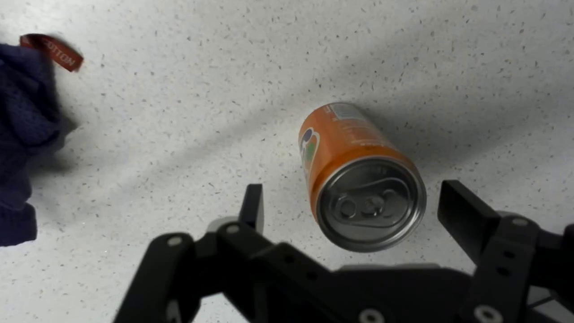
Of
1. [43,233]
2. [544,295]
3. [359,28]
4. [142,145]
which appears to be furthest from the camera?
[544,295]

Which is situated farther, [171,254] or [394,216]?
[394,216]

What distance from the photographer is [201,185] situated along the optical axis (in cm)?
26.2

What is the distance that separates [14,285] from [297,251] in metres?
0.321

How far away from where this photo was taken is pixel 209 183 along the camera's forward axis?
10.31 inches

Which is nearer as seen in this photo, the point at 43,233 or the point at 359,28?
the point at 359,28

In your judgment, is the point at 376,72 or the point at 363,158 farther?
the point at 376,72

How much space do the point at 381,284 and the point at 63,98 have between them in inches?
9.63

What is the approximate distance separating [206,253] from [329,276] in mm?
47

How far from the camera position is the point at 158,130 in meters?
0.244

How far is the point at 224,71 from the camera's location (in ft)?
0.754

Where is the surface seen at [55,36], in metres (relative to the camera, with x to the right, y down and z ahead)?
(-0.153, -0.083, 0.216)

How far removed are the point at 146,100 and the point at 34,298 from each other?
0.711 ft

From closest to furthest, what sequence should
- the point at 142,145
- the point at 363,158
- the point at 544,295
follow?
the point at 363,158
the point at 142,145
the point at 544,295

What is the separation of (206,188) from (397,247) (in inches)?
6.94

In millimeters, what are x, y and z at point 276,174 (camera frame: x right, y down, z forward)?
(-10, 9, 262)

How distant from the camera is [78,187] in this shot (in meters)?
0.258

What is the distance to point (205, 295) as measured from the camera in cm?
11.8

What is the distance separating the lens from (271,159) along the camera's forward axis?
10.10 inches

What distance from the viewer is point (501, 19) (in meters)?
0.226

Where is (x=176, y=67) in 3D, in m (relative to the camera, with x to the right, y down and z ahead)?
(-0.078, -0.065, 0.227)

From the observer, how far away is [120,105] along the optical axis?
0.235 meters

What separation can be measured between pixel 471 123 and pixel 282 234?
0.175m
